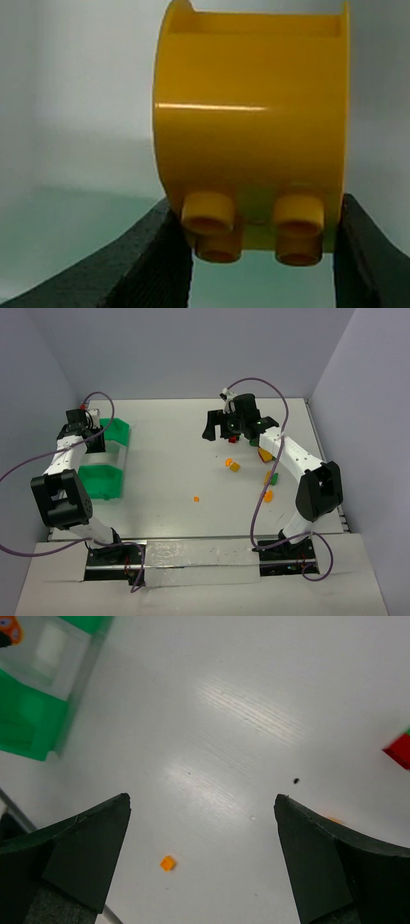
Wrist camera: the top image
To fit around the orange-yellow brick at x=253, y=121, the fingers should spread 3.5cm.
Along the camera's viewing axis, the orange-yellow brick at x=253, y=121 is 11.4cm out.
